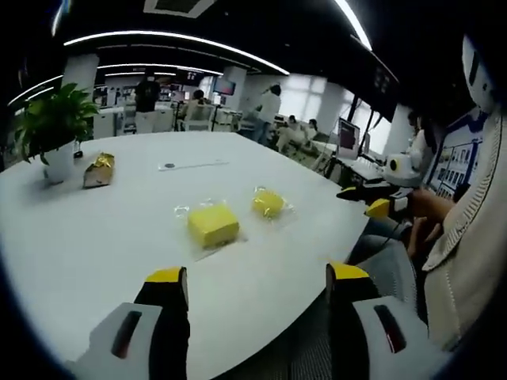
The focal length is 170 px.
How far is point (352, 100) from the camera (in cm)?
376.0
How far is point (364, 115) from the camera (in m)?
3.650
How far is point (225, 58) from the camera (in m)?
4.625
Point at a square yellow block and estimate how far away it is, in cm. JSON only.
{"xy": [212, 224], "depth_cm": 30.6}
